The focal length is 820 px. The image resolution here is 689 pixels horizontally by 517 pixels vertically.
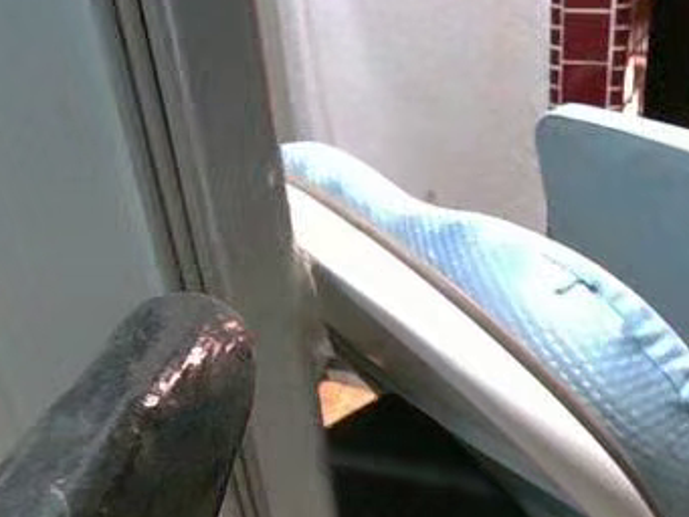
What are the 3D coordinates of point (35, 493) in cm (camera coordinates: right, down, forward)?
(-2.4, 1.8, 6.4)

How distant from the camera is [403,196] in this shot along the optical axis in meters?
0.50

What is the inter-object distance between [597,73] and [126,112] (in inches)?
27.27

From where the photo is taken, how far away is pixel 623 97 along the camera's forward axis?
84.6cm

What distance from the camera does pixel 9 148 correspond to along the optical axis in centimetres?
25.8

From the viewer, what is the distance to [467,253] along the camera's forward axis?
405mm

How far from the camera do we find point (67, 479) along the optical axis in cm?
6.5

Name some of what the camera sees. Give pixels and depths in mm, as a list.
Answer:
- chair cushion [570,350]: 343 mm

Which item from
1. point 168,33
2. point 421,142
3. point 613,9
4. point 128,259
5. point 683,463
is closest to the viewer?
point 168,33

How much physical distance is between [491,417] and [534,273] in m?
0.10

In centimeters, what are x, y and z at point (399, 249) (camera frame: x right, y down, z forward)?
(2.2, -0.3, 32.5)

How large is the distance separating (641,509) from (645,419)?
43 millimetres

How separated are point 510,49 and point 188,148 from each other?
2.334 feet

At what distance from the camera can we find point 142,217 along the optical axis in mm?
270

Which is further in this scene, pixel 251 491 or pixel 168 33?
pixel 251 491

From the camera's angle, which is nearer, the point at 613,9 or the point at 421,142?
the point at 613,9

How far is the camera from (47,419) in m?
0.07

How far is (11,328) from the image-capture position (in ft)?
0.92
